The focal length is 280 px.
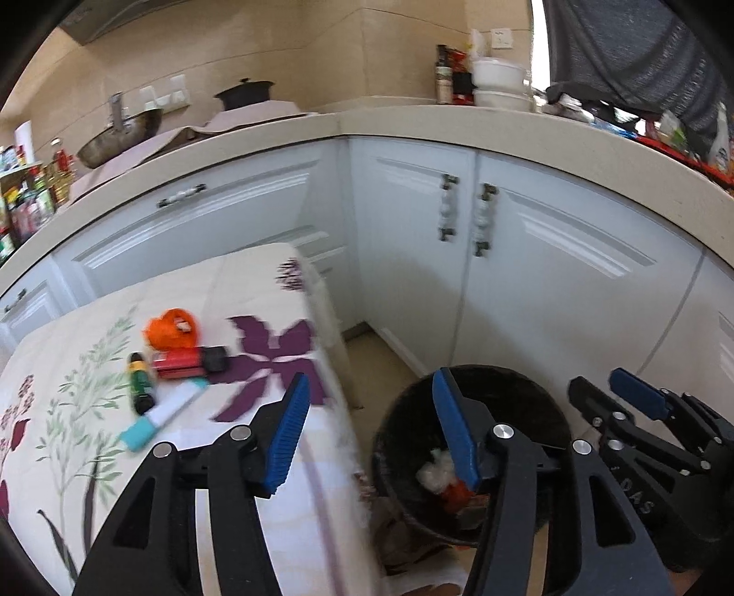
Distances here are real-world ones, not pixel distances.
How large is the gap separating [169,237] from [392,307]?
61.6cm

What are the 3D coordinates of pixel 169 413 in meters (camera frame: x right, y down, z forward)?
(-0.154, 0.081, 0.164)

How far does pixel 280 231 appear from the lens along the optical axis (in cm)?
67.0

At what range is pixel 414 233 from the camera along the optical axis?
0.57m

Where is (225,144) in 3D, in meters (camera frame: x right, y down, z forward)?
(-0.309, -0.346, 0.464)

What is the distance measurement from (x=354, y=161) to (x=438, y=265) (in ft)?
1.15

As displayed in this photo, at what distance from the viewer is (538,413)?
35.3 centimetres

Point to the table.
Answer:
(257,275)

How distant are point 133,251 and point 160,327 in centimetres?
47.4

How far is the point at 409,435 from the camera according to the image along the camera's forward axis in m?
0.38

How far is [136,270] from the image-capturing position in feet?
1.60

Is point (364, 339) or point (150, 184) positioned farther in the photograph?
point (364, 339)

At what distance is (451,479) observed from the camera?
0.35 metres

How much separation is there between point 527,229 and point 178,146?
2.372ft

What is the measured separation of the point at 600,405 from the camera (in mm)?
105

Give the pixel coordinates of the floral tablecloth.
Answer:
[69, 367]

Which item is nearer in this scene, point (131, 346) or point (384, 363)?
point (131, 346)

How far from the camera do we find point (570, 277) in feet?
1.00

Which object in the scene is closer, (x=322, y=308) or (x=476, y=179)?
(x=476, y=179)
